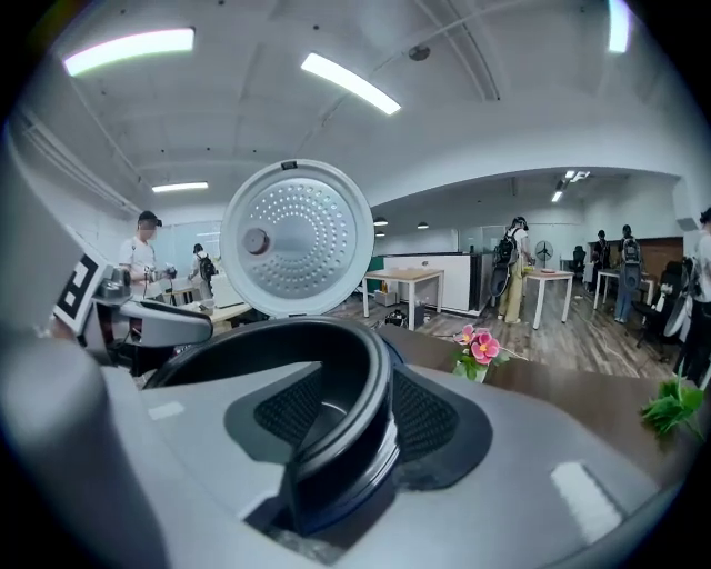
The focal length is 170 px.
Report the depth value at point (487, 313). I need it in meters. Roughly 2.324 meters from the viewpoint.
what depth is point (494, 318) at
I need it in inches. Looks like 83.6 inches.
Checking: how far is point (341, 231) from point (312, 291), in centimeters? That's roughly 11.0 centimeters.
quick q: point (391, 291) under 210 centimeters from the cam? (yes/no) No
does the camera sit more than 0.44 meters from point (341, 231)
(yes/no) No
